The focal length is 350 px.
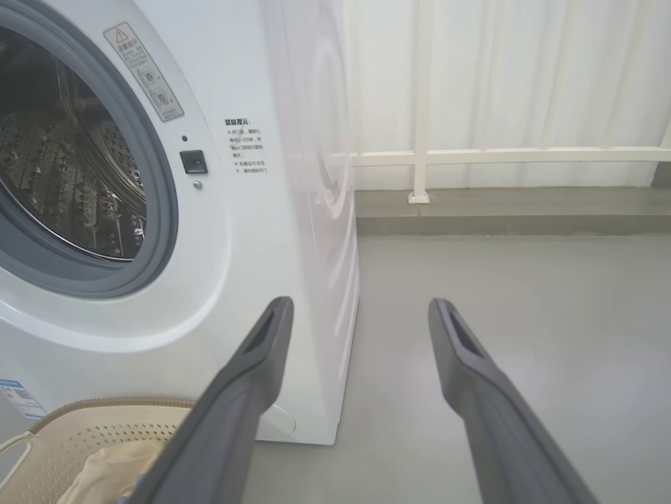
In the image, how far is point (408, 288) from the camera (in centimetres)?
91.4

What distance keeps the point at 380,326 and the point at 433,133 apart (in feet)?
2.507

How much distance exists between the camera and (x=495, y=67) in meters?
1.070

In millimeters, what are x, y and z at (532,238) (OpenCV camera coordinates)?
(635, -45, 1082)

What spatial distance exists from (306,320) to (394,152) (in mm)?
942

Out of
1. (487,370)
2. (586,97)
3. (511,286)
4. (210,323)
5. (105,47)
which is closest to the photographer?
(487,370)

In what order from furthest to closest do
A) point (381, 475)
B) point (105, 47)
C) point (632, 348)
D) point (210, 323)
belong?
point (632, 348), point (381, 475), point (210, 323), point (105, 47)

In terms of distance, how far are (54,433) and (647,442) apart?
36.05 inches

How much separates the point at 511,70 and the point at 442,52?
0.221 metres

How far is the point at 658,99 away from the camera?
3.318ft

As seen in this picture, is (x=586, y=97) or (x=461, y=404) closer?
(x=461, y=404)

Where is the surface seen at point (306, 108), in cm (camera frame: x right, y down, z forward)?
(-3.0, -15.0, 37.4)

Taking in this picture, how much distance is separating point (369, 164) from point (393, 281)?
48.9 centimetres

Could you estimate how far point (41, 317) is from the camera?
49.4cm

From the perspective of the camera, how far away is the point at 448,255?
104.3 centimetres

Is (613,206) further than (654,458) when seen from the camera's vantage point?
Yes

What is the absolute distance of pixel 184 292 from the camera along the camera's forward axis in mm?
430

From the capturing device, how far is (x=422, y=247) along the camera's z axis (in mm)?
1105

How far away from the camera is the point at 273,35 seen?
0.284 m

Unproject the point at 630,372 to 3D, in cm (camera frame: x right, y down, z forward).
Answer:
(56.6, 23.0, 60.6)

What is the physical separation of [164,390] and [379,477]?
13.79 inches

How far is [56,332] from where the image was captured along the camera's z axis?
495 mm
